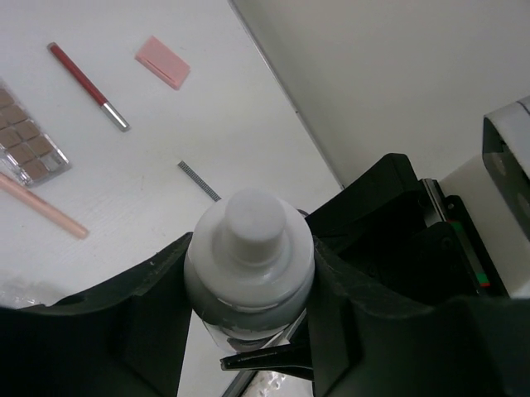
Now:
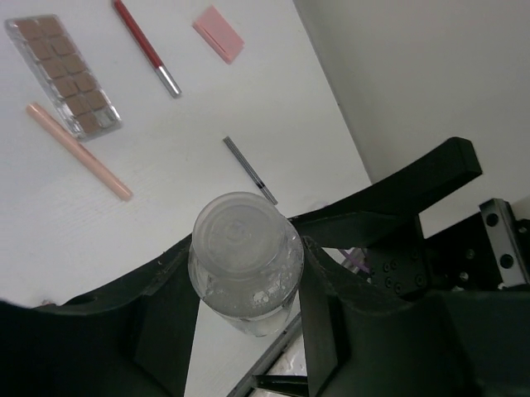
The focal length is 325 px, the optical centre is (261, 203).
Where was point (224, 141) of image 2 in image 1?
[179, 165]
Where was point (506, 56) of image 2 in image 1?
[443, 50]
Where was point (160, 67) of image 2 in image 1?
[104, 104]
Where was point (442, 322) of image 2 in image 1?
on the gripper
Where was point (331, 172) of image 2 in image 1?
[294, 179]
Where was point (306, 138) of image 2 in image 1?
[265, 150]
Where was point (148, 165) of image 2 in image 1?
[102, 200]
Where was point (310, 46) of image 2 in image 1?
[260, 59]
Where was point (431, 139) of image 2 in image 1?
[389, 134]
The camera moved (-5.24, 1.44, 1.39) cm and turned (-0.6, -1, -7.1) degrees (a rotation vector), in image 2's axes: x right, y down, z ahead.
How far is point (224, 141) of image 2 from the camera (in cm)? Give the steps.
Match in image 1: (179, 165)
Lens distortion: small
With the camera's turn undone = (179, 165) rotated by (0.6, 1, 7.1) degrees = (190, 152)
Disparity in x = 190 - 224 = -34 px
Pixels from centre = 190 - 261 = -71 px
Depth = (focal length × move right - pixels from centre × move ahead) / disparity = (325 × (-5.24) - (-71) × 1.39) / (-34) = (-1703 - (-98.69)) / (-34) = -1604.31 / (-34) = 47.2 cm
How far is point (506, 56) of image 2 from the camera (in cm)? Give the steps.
Match in image 1: (443, 50)
Lens distortion: small
With the camera's turn undone = (443, 50) rotated by (0.6, 1, 7.1) degrees = (469, 69)
Disparity in x = 469 - 506 = -37 px
Pixels from centre = 469 - 261 = 208 px
Depth = (focal length × move right - pixels from centre × move ahead) / disparity = (325 × (-5.24) - 208 × 1.39) / (-37) = (-1703 - 289.12) / (-37) = -1992.12 / (-37) = 53.8 cm
